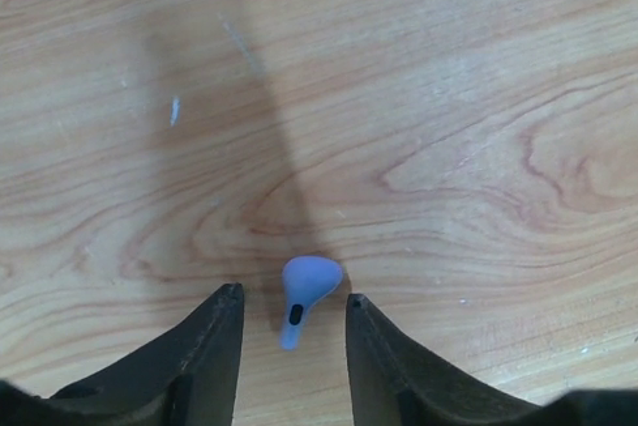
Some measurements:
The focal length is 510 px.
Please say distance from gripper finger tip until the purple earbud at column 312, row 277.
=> 0.4 inches
